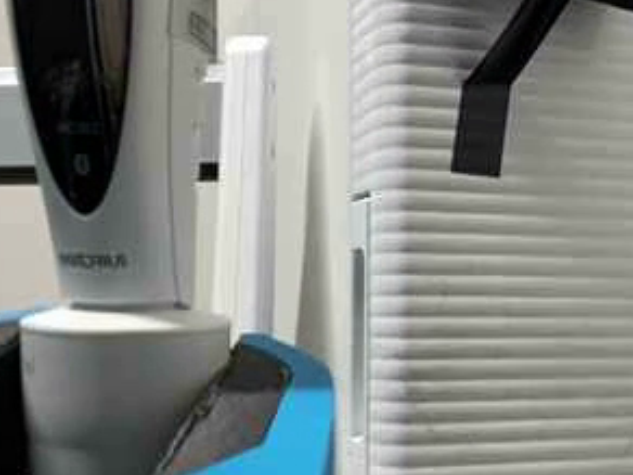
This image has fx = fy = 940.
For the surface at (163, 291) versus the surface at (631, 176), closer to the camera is the surface at (163, 291).
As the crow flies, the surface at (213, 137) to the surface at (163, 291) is 11 inches.
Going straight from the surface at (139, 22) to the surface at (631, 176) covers 11 inches.
